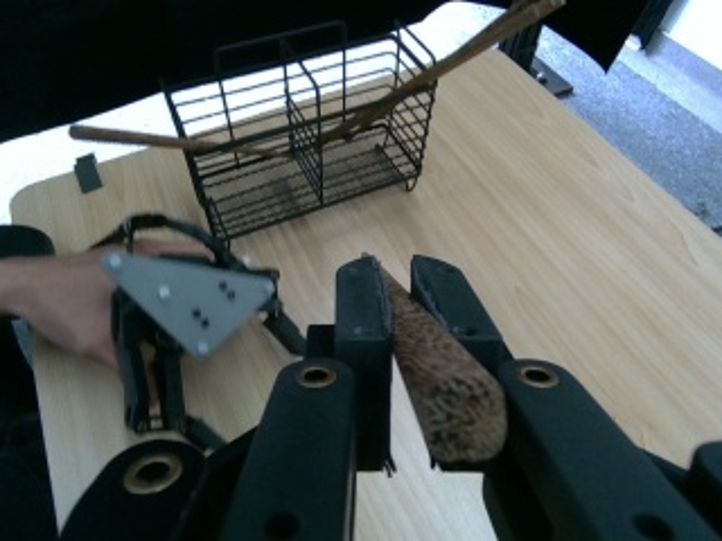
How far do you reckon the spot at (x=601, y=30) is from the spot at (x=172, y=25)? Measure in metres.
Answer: 1.111 metres
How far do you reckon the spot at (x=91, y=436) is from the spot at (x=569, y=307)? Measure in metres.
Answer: 0.391 metres
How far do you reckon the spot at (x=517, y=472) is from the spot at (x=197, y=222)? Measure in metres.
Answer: 0.439 metres
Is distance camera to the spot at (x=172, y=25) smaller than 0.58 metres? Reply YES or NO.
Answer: NO
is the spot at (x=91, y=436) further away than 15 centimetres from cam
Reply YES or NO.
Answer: YES
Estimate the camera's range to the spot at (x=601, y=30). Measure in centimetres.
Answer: 132.7 centimetres
